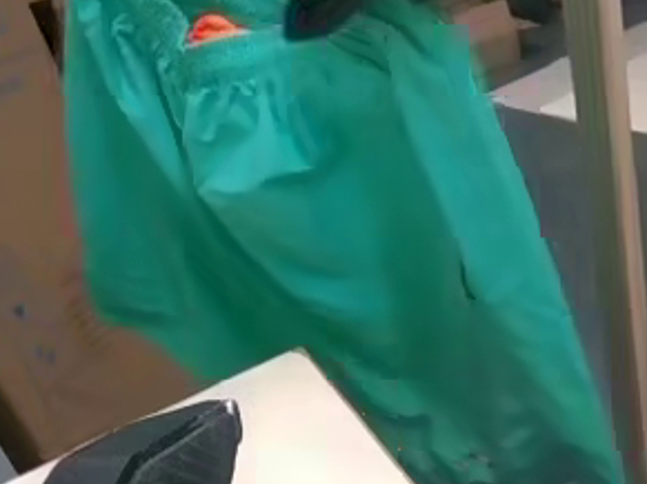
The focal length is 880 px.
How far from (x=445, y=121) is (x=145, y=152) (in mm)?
205

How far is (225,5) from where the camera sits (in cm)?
57.4

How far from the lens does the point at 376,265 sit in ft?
1.783

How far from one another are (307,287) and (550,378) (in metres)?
0.159

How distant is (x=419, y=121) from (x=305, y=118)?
0.076 m

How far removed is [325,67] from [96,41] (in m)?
0.161

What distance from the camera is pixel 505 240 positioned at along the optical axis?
0.489m

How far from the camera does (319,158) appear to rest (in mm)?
518

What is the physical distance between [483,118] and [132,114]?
0.723ft

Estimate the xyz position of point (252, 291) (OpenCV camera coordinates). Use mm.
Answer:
(-46, 34, 601)

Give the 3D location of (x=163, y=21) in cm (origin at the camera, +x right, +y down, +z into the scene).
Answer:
(-9.4, -13.2, 57.0)

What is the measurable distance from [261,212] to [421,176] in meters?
0.098

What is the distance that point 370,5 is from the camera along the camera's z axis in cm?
44.0

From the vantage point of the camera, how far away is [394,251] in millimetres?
532

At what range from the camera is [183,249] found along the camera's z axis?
0.609 m

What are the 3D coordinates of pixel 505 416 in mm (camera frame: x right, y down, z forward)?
(117, 113, 553)

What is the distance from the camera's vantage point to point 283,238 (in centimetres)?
53.3

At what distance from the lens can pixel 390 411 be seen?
59.1 cm
